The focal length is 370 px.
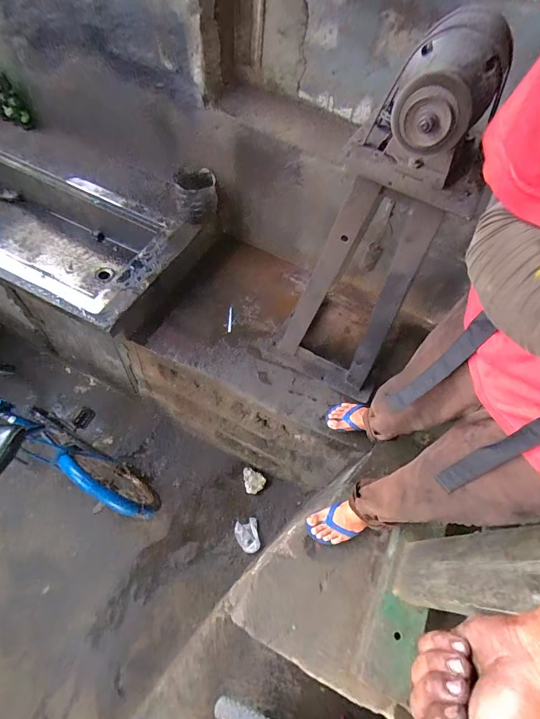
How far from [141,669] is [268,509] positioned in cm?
87.6

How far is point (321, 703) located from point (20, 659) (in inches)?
51.78

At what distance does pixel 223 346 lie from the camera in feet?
4.823

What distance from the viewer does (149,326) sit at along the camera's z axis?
149.5 centimetres

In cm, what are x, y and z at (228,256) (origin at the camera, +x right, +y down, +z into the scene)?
(-18.2, -46.0, 162.9)

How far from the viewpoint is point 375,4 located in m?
1.042

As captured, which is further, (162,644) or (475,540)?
(162,644)

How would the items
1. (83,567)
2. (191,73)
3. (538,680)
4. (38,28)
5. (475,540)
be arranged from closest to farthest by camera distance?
(538,680) < (475,540) < (191,73) < (38,28) < (83,567)

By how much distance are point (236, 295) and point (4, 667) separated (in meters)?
1.939

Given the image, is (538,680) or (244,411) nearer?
(538,680)

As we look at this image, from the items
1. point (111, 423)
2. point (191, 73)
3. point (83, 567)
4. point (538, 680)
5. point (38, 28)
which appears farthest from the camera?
point (111, 423)

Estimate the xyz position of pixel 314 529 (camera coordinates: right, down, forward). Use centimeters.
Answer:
(13.7, 52.1, 112.0)

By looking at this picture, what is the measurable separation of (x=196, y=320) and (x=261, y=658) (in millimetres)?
1522

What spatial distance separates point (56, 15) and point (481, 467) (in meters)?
2.061

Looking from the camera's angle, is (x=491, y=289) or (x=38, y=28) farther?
(x=38, y=28)

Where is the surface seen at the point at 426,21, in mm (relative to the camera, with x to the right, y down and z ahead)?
(455, -985, 1067)

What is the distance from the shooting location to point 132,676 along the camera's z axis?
161.6cm

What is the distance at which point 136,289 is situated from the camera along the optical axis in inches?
55.22

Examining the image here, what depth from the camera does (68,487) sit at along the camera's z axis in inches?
75.18

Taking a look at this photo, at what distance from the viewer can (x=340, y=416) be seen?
1.303 meters

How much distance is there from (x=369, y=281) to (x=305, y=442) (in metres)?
0.739

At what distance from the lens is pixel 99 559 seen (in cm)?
181.6

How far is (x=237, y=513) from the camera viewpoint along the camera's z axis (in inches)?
77.52
